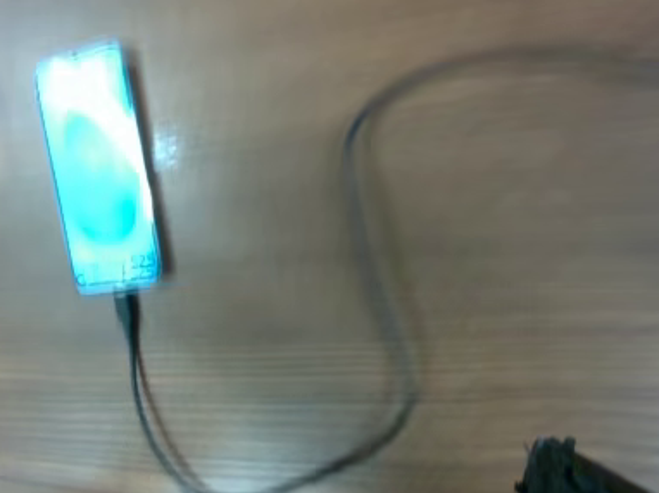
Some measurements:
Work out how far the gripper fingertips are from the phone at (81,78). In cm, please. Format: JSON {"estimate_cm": 31.0}
